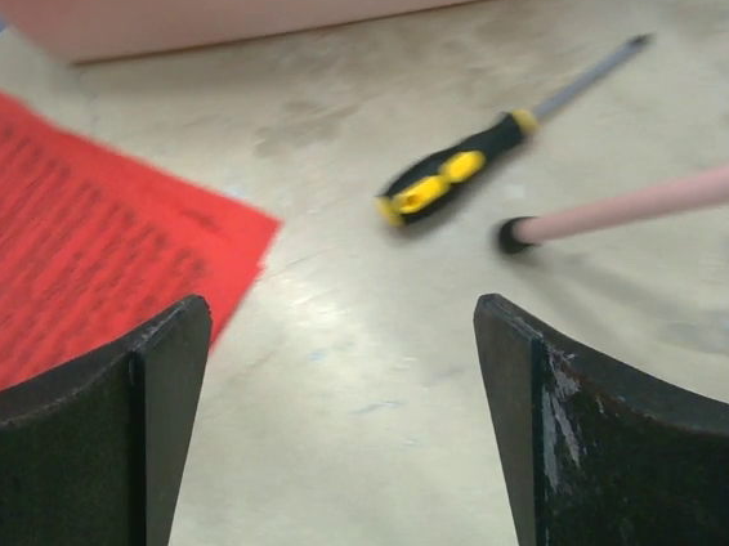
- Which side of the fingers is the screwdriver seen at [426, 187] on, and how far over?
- 4.6 cm right
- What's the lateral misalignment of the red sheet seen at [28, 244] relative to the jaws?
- 22.2 cm left
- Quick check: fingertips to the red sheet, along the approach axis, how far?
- 16.3 cm
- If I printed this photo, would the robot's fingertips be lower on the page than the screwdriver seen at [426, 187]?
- yes
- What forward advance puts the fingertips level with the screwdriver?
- 13.9 cm
